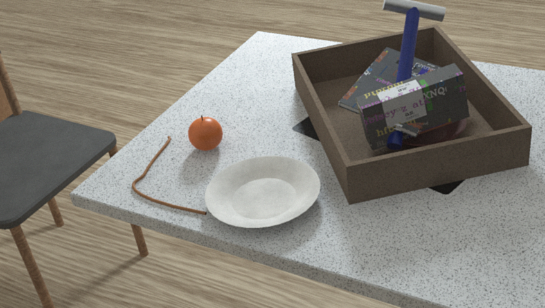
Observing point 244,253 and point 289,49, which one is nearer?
point 244,253

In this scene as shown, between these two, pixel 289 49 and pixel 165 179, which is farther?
pixel 289 49

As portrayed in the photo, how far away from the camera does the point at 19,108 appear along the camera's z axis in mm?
2264

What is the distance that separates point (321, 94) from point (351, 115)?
0.337 ft

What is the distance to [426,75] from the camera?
1198 millimetres

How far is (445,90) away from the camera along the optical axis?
46.67 inches

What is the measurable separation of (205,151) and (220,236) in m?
0.241

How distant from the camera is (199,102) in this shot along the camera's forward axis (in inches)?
58.04

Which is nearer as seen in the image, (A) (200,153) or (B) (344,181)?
(B) (344,181)

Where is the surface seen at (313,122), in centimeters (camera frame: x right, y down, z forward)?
(7.6, -5.8, 133.3)

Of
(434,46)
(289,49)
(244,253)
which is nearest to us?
(244,253)

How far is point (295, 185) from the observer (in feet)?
3.937

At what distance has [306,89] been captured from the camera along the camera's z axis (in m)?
1.341

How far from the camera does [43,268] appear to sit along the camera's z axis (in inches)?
93.06

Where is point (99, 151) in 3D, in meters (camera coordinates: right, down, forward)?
(-0.485, -0.006, 2.050)

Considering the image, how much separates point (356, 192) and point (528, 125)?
288 mm

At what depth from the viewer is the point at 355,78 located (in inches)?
57.84

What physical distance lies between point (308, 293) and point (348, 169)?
1.088m

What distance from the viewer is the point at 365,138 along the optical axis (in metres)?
1.291

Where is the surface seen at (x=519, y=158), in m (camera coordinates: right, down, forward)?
(0.395, 0.008, 1.167)

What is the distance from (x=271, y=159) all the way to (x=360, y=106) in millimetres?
179

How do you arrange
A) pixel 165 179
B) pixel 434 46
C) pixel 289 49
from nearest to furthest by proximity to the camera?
pixel 165 179
pixel 434 46
pixel 289 49

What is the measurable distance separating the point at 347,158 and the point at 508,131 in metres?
0.255
